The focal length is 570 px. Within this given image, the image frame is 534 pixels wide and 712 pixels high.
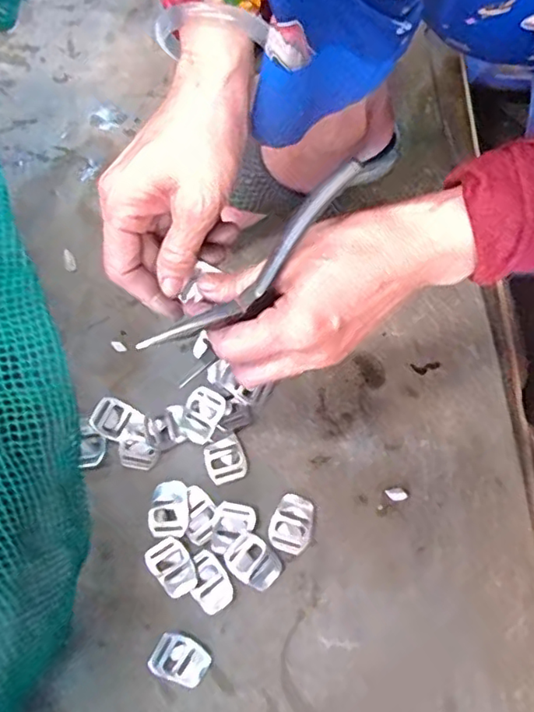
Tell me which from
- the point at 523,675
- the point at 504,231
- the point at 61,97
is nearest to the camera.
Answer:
the point at 504,231

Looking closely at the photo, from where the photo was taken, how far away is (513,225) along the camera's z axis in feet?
0.843

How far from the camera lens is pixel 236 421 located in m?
0.428

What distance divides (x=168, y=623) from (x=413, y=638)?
0.565 ft

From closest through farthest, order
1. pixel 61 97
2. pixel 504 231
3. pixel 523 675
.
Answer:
pixel 504 231 → pixel 523 675 → pixel 61 97

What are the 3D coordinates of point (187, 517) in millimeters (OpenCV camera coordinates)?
(-57, 116, 410)

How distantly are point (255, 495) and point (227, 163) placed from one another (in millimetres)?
243

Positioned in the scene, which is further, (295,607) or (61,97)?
(61,97)

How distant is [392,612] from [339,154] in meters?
0.330

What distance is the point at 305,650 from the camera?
15.62 inches

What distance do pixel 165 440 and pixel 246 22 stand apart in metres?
0.277

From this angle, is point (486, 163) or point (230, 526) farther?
point (230, 526)

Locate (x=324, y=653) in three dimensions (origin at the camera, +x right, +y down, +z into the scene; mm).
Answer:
(40, 207, 397)

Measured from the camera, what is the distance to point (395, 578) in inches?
16.10

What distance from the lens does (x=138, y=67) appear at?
0.521m

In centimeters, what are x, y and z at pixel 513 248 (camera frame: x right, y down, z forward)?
(11.4, -5.0, 26.3)

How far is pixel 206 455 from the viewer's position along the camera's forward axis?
0.423 metres

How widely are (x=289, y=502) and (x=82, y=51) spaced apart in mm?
444

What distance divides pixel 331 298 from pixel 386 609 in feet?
0.830

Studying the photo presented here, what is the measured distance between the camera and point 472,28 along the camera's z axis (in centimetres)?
35.1

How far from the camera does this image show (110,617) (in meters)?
0.395

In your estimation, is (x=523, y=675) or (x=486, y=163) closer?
(x=486, y=163)

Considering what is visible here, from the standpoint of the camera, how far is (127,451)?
0.419 metres
